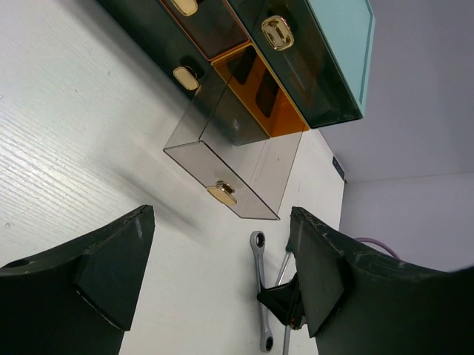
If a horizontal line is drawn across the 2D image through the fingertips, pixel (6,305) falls below it.
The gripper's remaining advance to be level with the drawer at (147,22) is 30 cm.
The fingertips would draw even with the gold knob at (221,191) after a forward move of 12 cm.
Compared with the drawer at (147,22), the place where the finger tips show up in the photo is lower.
